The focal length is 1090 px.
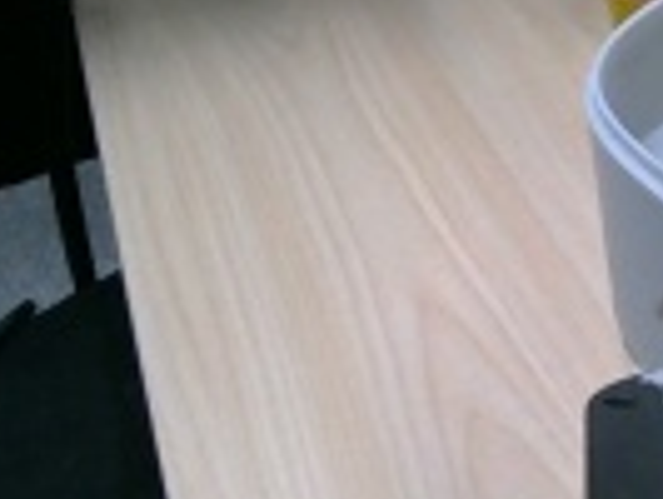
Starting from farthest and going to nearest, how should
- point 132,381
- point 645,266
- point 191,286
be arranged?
point 132,381 → point 191,286 → point 645,266

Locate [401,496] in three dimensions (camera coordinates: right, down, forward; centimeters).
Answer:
(1.5, 5.2, 22.6)

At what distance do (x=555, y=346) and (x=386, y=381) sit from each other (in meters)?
0.040

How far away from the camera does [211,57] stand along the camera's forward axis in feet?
1.304

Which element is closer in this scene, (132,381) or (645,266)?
(645,266)

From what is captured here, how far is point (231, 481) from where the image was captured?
9.61 inches

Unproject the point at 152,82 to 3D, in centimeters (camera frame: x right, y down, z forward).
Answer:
(-5.7, -5.5, 39.5)

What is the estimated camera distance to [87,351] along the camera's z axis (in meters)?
0.396

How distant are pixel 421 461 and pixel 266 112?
0.523ft

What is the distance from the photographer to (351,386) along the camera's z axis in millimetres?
255

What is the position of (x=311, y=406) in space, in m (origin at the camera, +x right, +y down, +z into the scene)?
(-0.004, 0.036, 0.254)

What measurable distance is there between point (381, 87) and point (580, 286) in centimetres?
11.9

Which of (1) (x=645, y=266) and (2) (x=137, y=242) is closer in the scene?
(1) (x=645, y=266)

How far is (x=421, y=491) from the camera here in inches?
8.84

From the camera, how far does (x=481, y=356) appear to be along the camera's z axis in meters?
0.249

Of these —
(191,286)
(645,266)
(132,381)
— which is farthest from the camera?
(132,381)

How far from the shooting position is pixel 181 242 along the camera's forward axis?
1.047 ft

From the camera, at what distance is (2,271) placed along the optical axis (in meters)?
1.498

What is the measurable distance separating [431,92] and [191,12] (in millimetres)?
121

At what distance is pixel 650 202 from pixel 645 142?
0.027 m

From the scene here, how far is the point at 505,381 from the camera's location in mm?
241

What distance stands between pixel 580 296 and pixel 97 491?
177 mm
